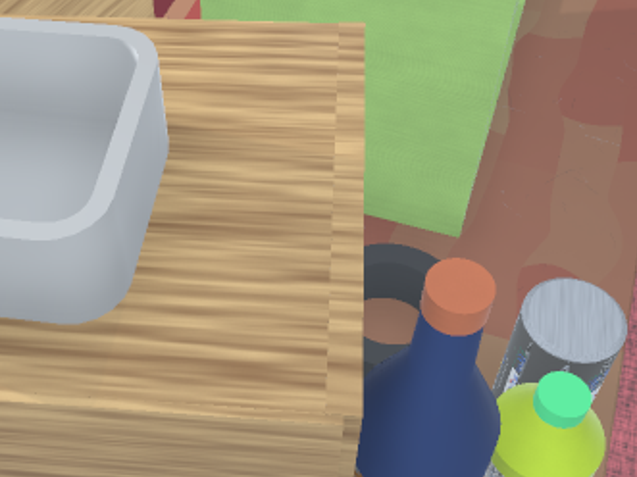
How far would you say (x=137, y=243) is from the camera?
349mm

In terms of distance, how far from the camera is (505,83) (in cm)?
94.3

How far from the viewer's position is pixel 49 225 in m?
0.299

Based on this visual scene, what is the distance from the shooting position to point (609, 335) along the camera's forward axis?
613 millimetres

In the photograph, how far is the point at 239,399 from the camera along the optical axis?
317 millimetres

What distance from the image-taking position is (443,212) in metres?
0.798

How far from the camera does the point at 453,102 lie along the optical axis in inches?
27.74
